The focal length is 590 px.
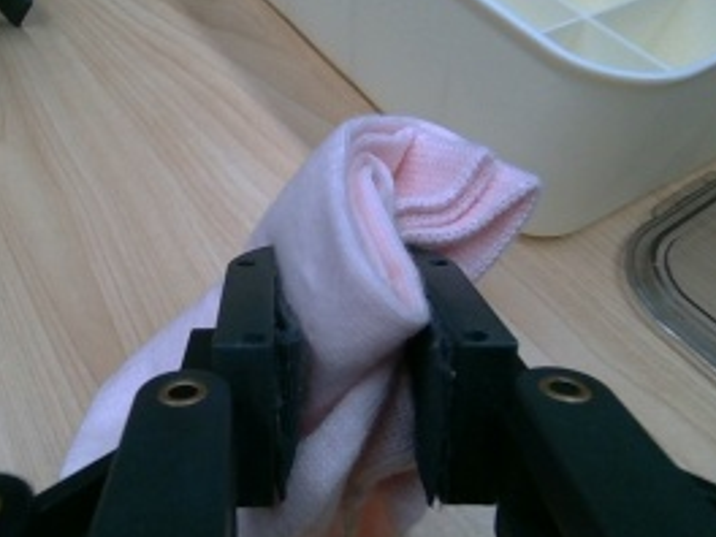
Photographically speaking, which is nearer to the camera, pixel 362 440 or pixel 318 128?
pixel 362 440

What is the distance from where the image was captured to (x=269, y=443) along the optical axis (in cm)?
7.6

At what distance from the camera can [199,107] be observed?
0.823 feet

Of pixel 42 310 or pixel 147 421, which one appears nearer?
pixel 147 421

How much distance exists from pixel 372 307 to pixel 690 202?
0.666 feet

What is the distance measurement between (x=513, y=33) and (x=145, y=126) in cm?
15.1

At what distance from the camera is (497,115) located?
0.20 meters

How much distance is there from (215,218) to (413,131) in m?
0.12

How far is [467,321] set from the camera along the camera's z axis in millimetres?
80

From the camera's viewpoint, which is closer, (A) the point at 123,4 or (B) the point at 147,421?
(B) the point at 147,421

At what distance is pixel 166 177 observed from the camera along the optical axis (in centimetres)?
22.5

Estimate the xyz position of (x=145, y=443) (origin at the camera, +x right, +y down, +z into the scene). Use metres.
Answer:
(-0.022, 0.018, 0.060)

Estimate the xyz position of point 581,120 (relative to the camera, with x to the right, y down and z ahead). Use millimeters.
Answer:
(63, -42, 175)

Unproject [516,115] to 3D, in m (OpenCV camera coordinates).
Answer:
(0.048, -0.048, 0.188)

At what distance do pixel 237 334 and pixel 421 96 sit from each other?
17.0 centimetres

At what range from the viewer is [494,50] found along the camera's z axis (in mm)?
181

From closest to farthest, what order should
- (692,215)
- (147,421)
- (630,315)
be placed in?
(147,421)
(630,315)
(692,215)

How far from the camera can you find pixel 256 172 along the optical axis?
0.757ft

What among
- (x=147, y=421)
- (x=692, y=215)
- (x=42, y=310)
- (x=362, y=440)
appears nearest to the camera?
(x=147, y=421)

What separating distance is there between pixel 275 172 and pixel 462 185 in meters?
0.14

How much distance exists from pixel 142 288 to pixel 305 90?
12.3 centimetres

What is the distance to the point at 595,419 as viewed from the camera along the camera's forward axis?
2.66 inches

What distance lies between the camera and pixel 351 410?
0.09 metres
